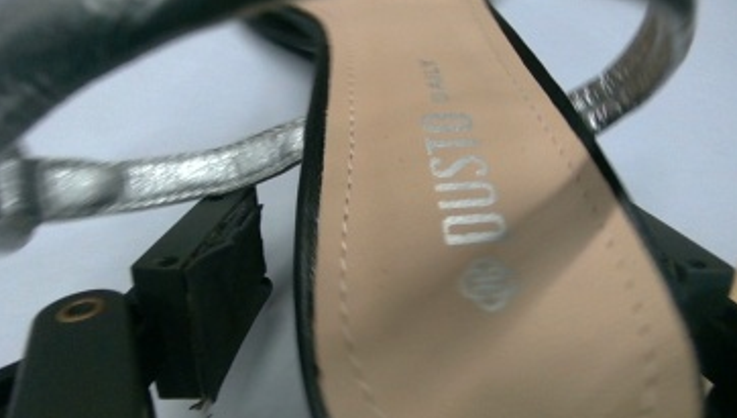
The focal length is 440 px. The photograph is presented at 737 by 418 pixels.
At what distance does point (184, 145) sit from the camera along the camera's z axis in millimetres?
133

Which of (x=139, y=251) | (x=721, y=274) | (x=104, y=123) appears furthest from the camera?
(x=104, y=123)

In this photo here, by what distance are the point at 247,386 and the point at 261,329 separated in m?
0.013

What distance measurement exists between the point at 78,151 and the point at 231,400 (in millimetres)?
86

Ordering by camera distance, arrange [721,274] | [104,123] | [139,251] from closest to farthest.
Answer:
[721,274], [139,251], [104,123]

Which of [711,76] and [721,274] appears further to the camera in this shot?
[711,76]

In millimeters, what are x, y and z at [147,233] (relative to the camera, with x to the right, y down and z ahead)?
(-57, 6, 116)

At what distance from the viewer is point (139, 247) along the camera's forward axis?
0.116m

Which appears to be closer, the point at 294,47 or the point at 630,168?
the point at 630,168

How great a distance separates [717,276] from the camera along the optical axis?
0.219ft

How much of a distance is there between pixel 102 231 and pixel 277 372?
0.061m

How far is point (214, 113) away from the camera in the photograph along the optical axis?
13.9 cm

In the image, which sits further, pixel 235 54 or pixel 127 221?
pixel 235 54

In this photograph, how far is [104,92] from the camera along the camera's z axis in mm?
142

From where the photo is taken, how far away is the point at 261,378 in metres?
0.102

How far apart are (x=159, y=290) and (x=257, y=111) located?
0.085 m

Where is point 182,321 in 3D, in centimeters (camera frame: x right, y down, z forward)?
(-2.8, 1.7, 6.8)

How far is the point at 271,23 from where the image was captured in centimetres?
15.3

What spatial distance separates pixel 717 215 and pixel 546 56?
74mm

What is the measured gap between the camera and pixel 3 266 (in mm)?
114

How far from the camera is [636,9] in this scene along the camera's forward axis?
169 millimetres

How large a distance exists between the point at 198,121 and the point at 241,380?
0.259 ft

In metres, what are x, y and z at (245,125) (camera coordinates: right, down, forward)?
(-0.038, -0.026, 0.137)
